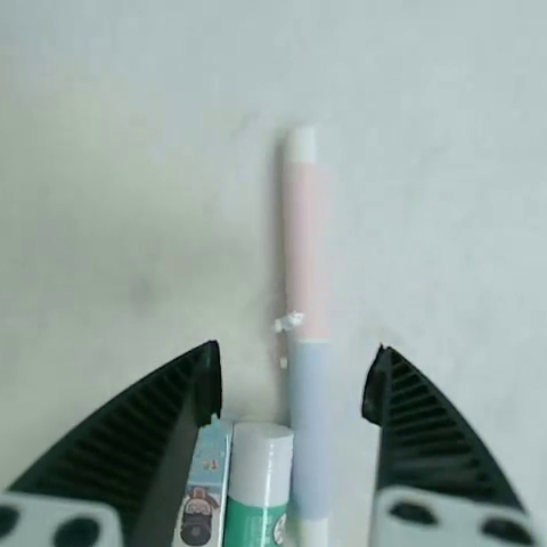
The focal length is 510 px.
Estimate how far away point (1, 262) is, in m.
0.17
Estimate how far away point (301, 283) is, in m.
0.17
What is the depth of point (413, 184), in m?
0.18
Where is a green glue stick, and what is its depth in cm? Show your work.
Pixel: (259, 479)
Edges: (228, 483), (288, 488)
Size in pixels = sqrt((288 - 228)**2 + (488 - 483)**2) = 60 px
Actual size ~ 1.9 cm
Distance = focal length * actual size / size in pixels = 510 * 1.9 / 60 = 16.1 cm
